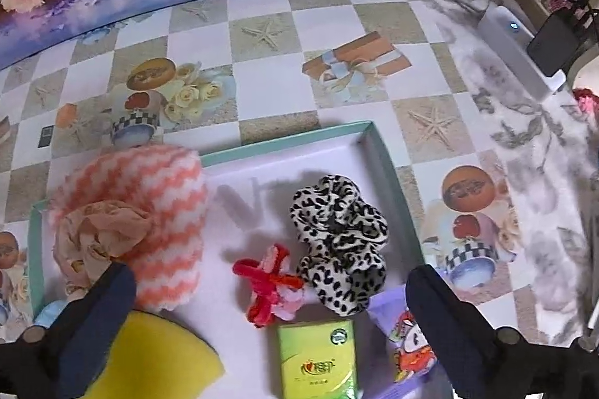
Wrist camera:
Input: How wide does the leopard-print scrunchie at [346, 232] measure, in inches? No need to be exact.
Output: 2
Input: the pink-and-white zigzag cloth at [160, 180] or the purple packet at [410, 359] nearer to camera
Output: purple packet
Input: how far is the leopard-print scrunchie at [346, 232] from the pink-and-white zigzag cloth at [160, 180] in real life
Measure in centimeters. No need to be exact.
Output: 13
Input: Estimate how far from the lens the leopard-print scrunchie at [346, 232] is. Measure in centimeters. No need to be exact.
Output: 20
